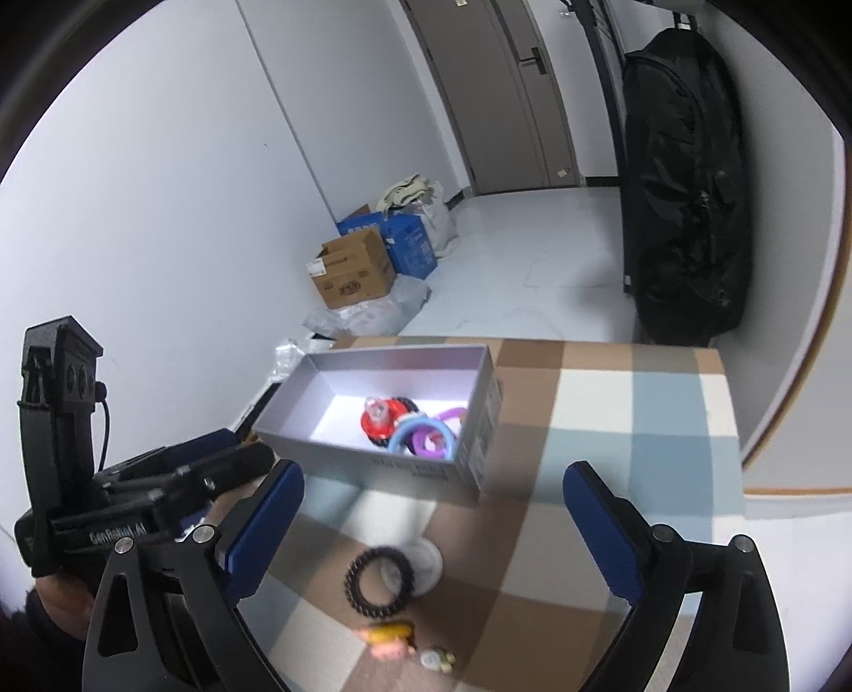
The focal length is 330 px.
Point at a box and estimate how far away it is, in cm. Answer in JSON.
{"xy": [353, 270], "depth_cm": 109.0}
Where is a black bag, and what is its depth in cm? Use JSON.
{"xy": [687, 224], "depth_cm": 26.0}
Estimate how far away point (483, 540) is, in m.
0.19
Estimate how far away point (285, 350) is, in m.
1.06
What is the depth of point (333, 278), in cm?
111.9
